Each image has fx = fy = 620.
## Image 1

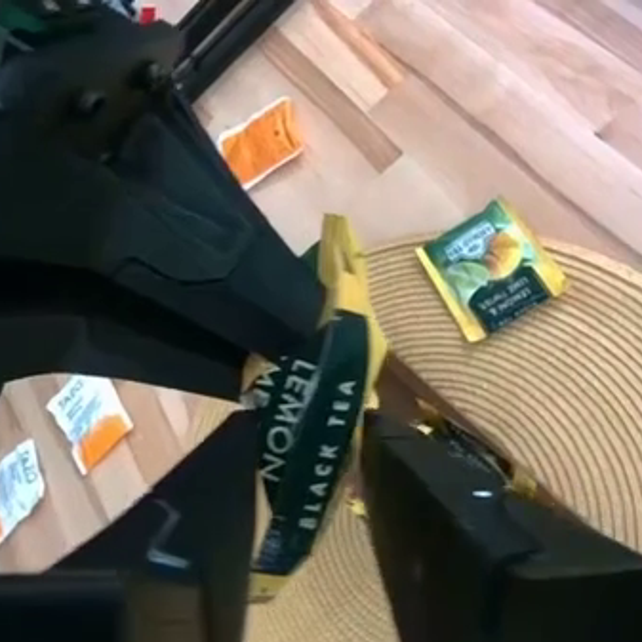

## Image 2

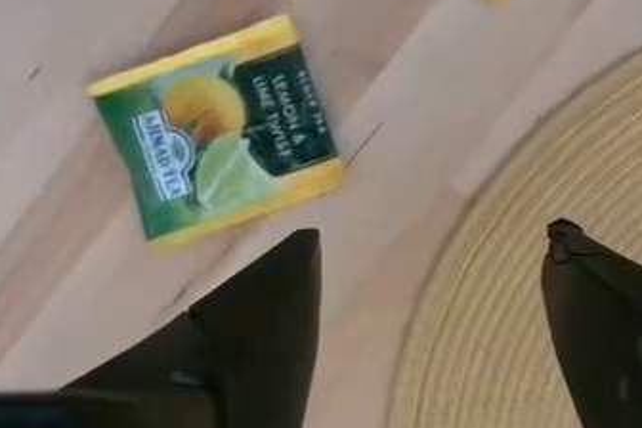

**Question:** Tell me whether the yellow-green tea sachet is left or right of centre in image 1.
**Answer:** Right

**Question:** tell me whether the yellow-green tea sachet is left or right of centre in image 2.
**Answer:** Left

